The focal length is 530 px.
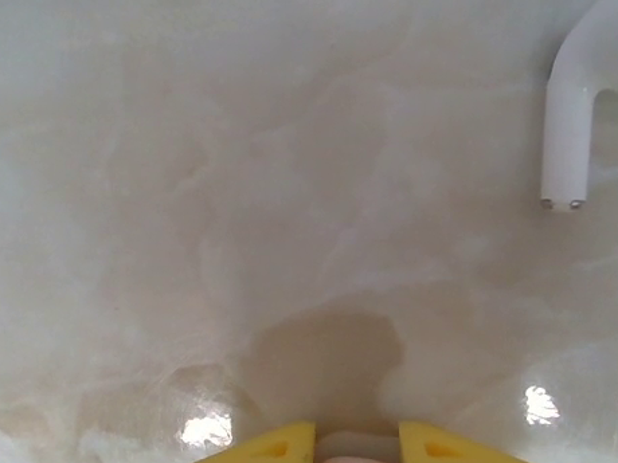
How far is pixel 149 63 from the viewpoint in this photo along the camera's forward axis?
3.25 inches

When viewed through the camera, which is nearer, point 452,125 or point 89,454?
point 452,125

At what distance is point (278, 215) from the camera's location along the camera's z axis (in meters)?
0.085

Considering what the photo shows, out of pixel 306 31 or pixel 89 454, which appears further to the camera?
pixel 89 454

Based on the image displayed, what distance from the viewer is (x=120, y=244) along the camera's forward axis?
3.52 inches

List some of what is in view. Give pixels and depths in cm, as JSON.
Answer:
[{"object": "bench", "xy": [128, 164], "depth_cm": 8.6}]

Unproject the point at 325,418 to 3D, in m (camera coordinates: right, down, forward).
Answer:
(0.003, 0.033, 0.092)

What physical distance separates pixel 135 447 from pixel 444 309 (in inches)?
2.42

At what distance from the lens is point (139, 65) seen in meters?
0.083

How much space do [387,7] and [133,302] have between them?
0.204 ft

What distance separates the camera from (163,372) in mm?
94

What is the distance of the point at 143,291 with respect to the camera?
91 mm

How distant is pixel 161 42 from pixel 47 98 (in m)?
0.020

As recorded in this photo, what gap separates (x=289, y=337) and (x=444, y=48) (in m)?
0.052

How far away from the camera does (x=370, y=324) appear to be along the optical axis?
8.7 cm

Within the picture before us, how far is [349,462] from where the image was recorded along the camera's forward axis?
8.7cm

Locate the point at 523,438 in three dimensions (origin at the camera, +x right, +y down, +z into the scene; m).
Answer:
(0.037, 0.036, 0.088)
